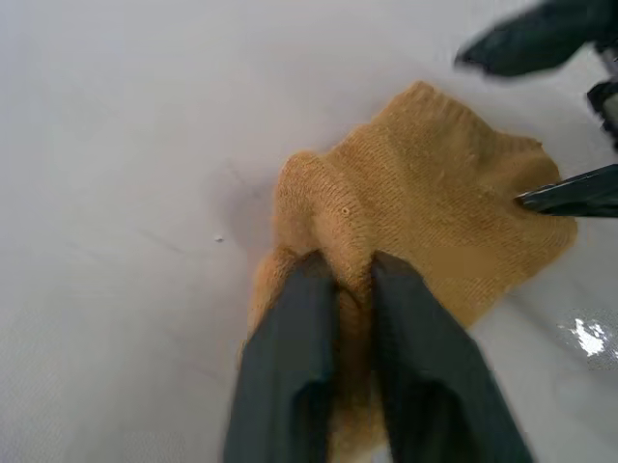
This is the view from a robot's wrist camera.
(1) How far off is the point at column 267, row 313 from whoever took this picture?
1) 47mm
2) 32mm
3) 69mm
4) 22mm
Solution: 3
(2) How far away from the viewer does the point at column 343, row 348 sit?
1) 37mm
2) 118mm
3) 55mm
4) 80mm
Solution: 4
(3) What is the depth value of the point at column 150, row 401?
1) 14mm
2) 93mm
3) 50mm
4) 27mm
Solution: 2
(4) What depth would a depth sensor at the camera report for the point at column 493, row 135?
1) 146mm
2) 292mm
3) 587mm
Solution: 1
(5) In this picture, how far from the camera is the point at column 130, row 102?
1) 196mm
2) 311mm
3) 491mm
4) 124mm
Solution: 4
(6) Please tell me the depth of the point at column 108, row 254 as seen from the camera.
1) 66mm
2) 27mm
3) 43mm
4) 103mm
Solution: 4
(7) Distance of the point at column 145, row 296 from camera < 70mm?
1) No
2) Yes
Solution: 1
